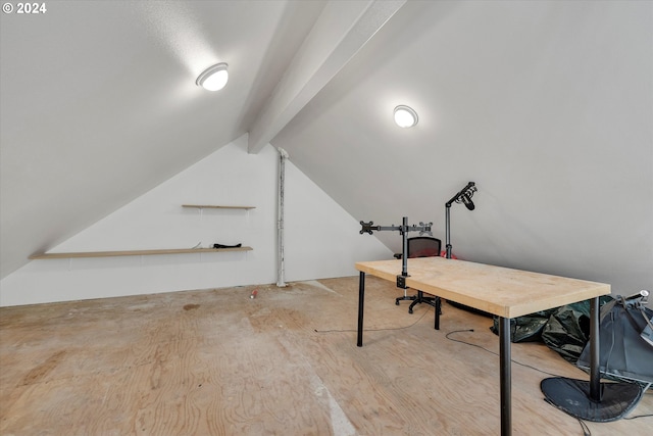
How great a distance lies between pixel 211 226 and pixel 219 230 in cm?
14

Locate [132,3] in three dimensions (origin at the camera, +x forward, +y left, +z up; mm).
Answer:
(1022, 739, 815)

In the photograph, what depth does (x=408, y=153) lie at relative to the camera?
261 centimetres

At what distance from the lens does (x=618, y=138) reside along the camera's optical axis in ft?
4.76

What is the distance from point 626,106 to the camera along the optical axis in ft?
4.35

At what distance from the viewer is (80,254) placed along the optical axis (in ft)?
11.0

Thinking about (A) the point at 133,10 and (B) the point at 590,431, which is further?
(B) the point at 590,431

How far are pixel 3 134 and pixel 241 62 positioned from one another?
132 centimetres

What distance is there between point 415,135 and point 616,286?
7.09ft

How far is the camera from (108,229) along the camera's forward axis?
3645mm

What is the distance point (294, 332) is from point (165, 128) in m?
2.18

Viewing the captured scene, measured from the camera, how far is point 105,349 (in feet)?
7.15

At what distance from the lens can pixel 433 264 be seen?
223cm

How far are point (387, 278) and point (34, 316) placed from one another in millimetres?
3809

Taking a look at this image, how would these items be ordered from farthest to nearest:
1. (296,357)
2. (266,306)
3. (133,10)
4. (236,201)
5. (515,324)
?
(236,201)
(266,306)
(515,324)
(296,357)
(133,10)

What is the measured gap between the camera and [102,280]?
362 cm

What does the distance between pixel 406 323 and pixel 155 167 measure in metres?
3.30

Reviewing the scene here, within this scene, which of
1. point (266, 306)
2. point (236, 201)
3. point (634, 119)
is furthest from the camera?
point (236, 201)

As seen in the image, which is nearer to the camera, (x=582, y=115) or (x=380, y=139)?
(x=582, y=115)

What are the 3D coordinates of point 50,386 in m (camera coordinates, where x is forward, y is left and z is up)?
(1.69, 1.73, -1.06)

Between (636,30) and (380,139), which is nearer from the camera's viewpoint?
(636,30)

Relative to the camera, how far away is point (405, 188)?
3.11 metres

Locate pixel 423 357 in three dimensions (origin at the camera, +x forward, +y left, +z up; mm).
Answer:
(2107, -764, -1095)
